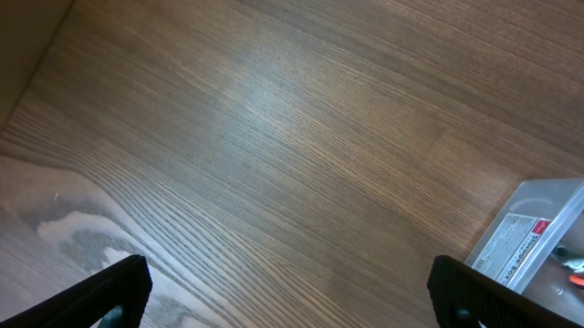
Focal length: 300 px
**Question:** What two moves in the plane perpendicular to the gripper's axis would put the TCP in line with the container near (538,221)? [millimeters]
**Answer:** right 195 / down 70

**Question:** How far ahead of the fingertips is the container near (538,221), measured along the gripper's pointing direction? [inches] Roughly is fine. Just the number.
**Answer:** 5

